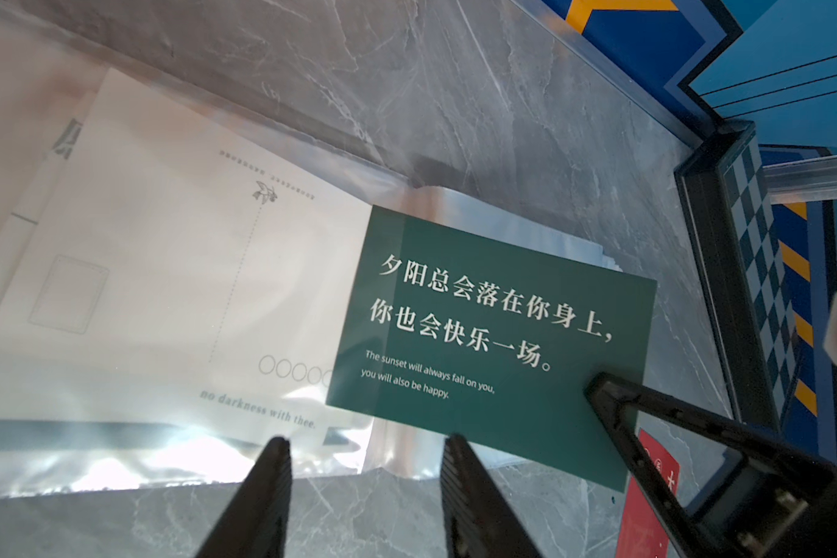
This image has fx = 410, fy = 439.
Vertical direction in the photo, the red card near <640, 555> to the green card near <482, 329>: up.
From the camera's view, the hand is located, with respect to the red card near <640, 555>, on the left.
the red card near <640, 555> is the destination; in depth from the camera, the green card near <482, 329> goes farther
The green card near <482, 329> is placed, relative to the red card near <640, 555>, to the left in this shot.
